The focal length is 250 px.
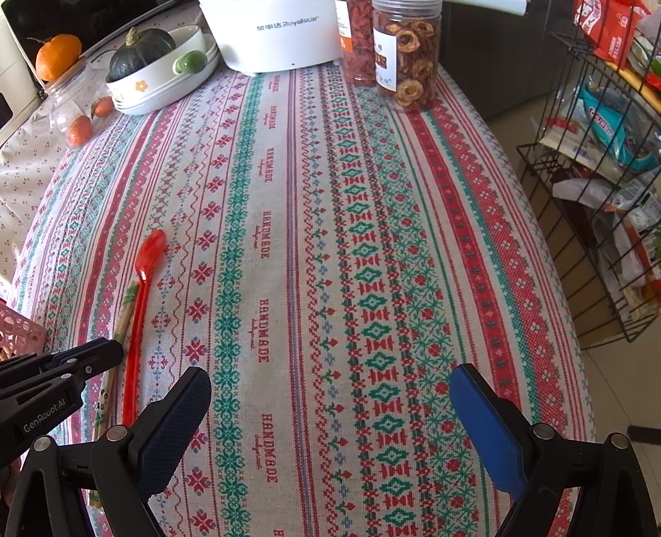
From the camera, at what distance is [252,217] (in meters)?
0.223

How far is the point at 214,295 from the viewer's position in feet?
0.649

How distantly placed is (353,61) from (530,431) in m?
0.335

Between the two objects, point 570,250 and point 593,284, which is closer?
point 593,284

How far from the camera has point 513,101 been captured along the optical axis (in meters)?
0.629

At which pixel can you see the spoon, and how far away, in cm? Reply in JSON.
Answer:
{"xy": [140, 298], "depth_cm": 20.2}

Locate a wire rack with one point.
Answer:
(598, 165)

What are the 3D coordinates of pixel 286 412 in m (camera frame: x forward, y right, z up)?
(0.160, -0.026, -0.077)

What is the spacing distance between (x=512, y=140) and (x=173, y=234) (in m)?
0.762

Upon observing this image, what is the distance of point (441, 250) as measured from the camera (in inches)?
7.55

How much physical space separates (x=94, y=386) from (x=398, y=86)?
14.43 inches

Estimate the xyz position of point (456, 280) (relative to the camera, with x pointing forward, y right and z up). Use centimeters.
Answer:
(18.0, 7.9, -0.2)

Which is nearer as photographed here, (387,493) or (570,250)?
(387,493)

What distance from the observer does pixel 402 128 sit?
0.249m

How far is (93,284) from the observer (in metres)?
0.217

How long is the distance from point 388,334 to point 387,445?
6.4cm

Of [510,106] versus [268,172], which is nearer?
[268,172]

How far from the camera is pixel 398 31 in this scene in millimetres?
182

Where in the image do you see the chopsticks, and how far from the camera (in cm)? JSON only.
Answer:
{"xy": [123, 318], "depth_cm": 19.4}

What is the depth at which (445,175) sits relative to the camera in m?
0.219
